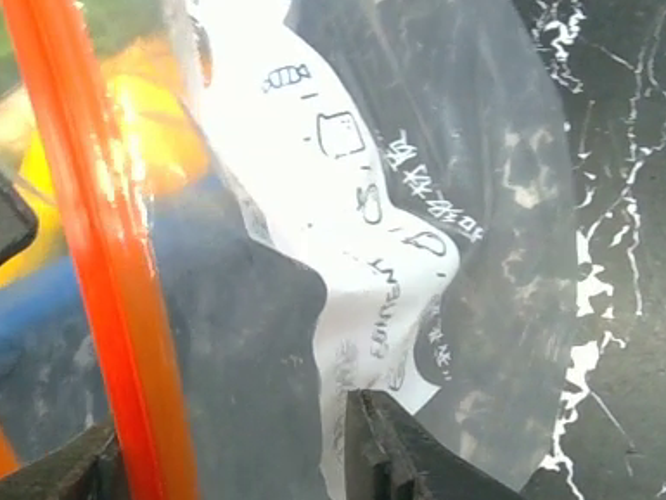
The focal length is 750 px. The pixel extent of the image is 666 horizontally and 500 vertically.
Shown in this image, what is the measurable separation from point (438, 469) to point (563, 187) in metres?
0.292

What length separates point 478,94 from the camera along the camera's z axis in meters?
0.396

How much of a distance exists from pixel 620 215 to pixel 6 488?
325 mm

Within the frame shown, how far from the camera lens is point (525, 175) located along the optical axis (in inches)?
14.81

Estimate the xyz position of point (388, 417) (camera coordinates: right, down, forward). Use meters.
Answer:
(0.009, 0.029, 0.128)

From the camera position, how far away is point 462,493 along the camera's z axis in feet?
0.298

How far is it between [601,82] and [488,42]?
5.8 centimetres

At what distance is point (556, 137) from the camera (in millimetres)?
376

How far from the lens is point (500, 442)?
355 millimetres

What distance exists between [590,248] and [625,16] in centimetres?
11.4

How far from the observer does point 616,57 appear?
1.234ft

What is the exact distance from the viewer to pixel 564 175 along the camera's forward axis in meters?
0.371

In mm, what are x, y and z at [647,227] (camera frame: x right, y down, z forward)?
(146, -10, 358)

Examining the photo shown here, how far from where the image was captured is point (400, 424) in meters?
0.125

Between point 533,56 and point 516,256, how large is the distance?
100 mm

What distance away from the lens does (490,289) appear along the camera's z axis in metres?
0.371

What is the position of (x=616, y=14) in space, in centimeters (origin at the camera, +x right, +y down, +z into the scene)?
(13.6, -11.3, 38.0)

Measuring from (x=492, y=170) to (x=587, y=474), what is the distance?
0.154m
